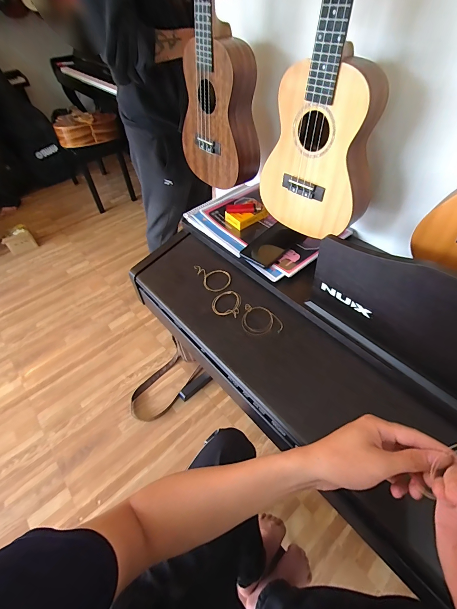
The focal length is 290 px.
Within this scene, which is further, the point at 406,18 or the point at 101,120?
the point at 101,120

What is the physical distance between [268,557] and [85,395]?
945mm

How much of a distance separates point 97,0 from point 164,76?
0.713 feet

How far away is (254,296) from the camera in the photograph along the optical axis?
60.6 cm

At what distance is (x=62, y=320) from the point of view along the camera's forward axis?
1.600 m

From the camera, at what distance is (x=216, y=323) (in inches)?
23.52

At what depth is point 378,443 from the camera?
310 millimetres

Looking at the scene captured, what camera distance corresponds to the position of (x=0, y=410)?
1254 millimetres

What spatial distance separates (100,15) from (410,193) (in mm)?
882

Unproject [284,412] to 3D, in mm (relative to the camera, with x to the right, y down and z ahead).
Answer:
(90, 175, 478)

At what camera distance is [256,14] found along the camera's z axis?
58.7 cm

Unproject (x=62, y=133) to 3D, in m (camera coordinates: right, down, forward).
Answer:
(-1.082, -1.113, 1.920)

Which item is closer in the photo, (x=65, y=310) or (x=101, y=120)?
(x=65, y=310)

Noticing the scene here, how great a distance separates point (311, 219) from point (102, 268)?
166.3 centimetres

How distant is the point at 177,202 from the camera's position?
1.292m

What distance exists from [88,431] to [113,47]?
1.282 m

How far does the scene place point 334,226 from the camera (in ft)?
1.760

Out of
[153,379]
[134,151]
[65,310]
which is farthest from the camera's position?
[65,310]

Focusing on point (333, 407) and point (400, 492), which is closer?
point (400, 492)

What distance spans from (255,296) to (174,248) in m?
0.257

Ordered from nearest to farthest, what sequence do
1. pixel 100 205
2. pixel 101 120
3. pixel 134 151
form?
1. pixel 134 151
2. pixel 101 120
3. pixel 100 205

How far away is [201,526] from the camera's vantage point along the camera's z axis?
1.103 feet

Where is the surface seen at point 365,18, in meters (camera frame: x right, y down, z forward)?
(0.214, -0.447, 0.460)
